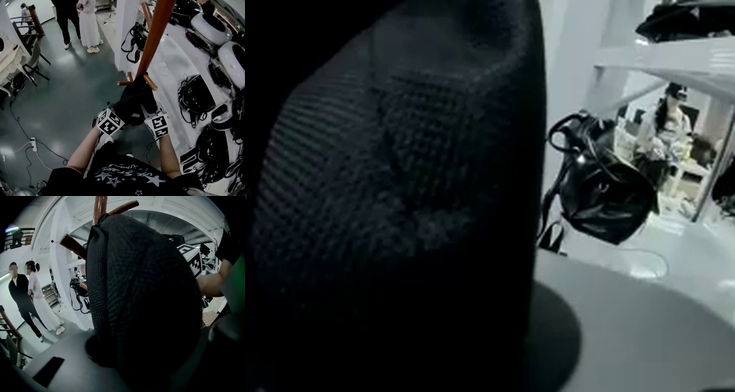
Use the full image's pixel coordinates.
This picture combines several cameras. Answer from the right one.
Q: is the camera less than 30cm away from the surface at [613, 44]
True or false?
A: False.
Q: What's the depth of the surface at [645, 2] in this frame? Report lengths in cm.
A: 74.4
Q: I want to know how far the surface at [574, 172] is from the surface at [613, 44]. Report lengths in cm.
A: 38.7
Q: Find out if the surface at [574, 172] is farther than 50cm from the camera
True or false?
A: True.
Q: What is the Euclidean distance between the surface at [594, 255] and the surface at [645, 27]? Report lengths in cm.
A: 49.4
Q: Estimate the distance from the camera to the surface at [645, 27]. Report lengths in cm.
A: 50.3
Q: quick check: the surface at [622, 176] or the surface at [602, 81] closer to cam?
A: surface at [622, 176]
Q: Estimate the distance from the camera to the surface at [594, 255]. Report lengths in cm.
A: 70.2
